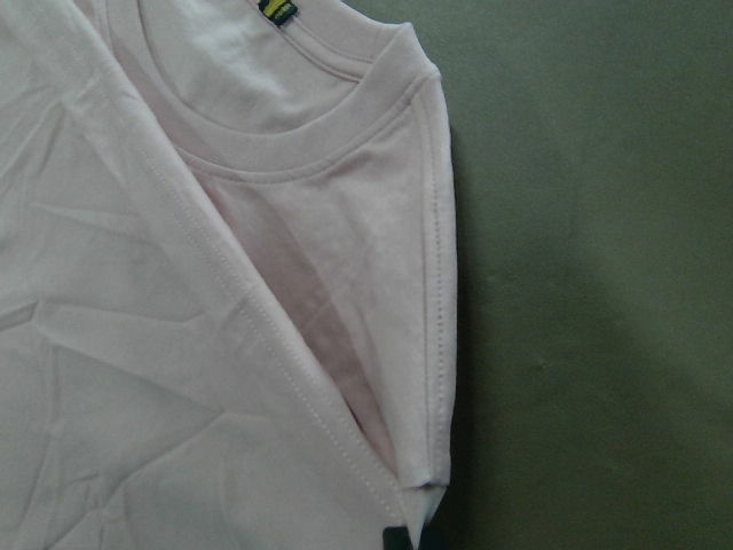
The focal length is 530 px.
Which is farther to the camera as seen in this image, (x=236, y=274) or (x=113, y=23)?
(x=113, y=23)

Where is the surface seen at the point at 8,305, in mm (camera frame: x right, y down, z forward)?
(-165, 15, 243)

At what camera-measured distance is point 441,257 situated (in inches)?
7.25

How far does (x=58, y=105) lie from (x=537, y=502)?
0.867ft

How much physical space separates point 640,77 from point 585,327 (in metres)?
0.092

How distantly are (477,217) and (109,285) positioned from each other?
0.160 meters

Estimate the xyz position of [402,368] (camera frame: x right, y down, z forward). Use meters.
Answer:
(0.012, 0.032, 0.180)

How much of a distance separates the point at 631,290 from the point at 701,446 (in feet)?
0.183

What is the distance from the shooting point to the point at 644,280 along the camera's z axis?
0.184 m

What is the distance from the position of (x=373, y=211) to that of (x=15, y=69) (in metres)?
0.195

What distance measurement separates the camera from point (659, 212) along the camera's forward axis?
0.606 feet

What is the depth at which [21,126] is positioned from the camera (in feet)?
0.821

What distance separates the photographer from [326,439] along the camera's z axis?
0.588ft

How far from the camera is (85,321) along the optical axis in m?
0.234

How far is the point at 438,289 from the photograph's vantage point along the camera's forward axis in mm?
181

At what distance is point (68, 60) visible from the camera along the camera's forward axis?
0.801 ft

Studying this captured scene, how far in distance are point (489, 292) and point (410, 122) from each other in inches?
2.82

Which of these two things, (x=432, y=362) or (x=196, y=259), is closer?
(x=432, y=362)

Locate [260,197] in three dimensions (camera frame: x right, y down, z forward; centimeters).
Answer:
(-4.5, -3.1, 22.0)

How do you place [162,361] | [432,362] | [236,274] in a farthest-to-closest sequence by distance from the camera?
[162,361] > [236,274] > [432,362]

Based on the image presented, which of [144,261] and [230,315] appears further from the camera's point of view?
[144,261]

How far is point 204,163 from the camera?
22.6 centimetres

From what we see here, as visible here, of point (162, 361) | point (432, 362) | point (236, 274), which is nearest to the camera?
point (432, 362)
